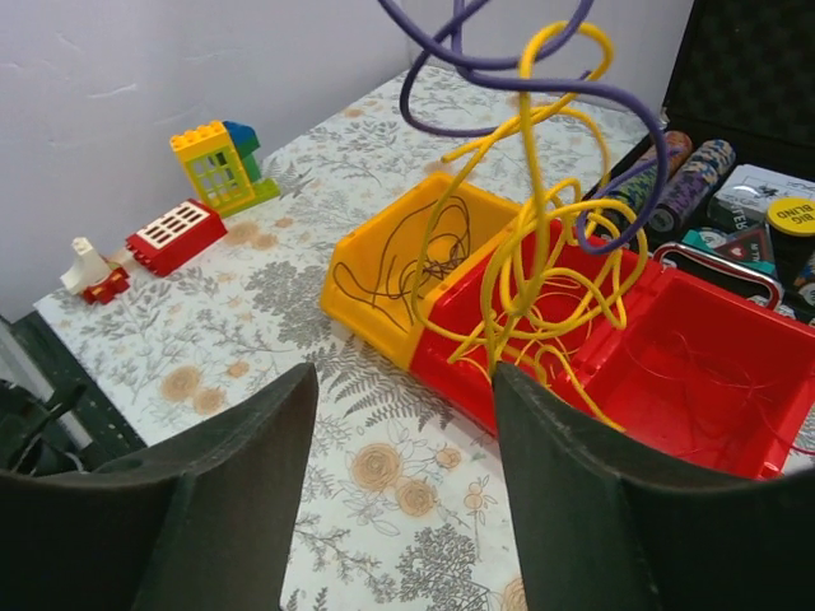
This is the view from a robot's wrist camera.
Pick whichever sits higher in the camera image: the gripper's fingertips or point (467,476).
the gripper's fingertips
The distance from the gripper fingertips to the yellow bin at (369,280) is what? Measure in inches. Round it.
14
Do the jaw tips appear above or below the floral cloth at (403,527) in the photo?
above
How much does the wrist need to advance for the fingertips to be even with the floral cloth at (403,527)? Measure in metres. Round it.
0.03
